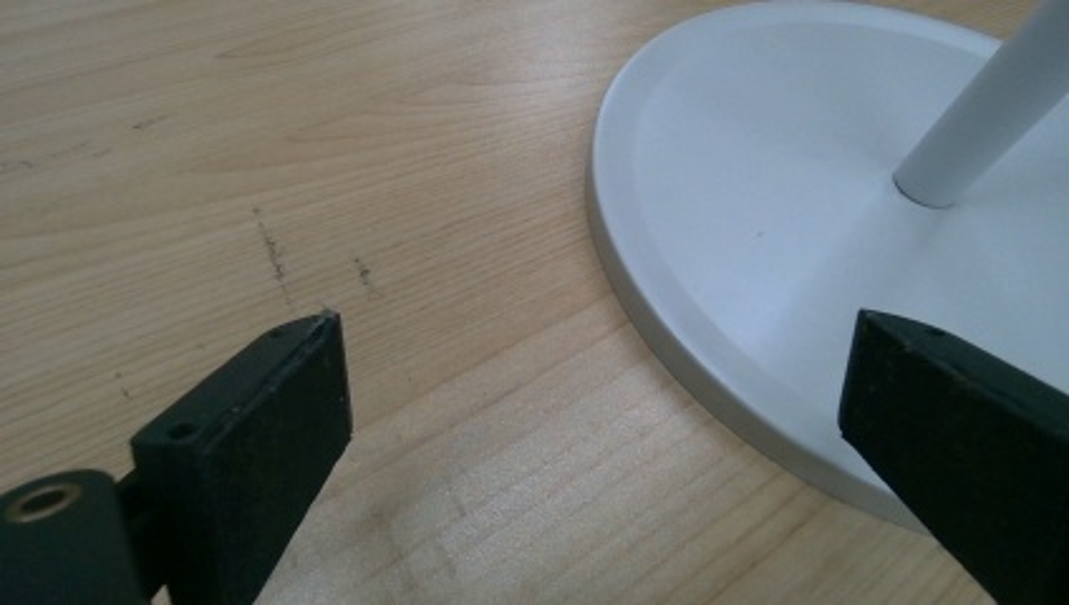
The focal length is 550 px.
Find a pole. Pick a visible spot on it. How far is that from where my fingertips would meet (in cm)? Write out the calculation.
Where the fingertips would meet: pixel (581, 339), depth ≈ 11.4 cm
Pole: pixel (984, 114), depth ≈ 14.5 cm
Forward = object depth - fingertip depth = 14.5 - 11.4 = 3.1 cm
Right of the fingertips ≈ 11.1 cm
Down from the fingertips ≈ -5.8 cm
Total distance = √(forward² + right² + down²) = √(3.1² + 11.1² + (-5.8)²) = 12.9 cm
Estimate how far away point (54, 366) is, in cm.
13.5
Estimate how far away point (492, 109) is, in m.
0.196
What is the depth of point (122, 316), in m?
0.143
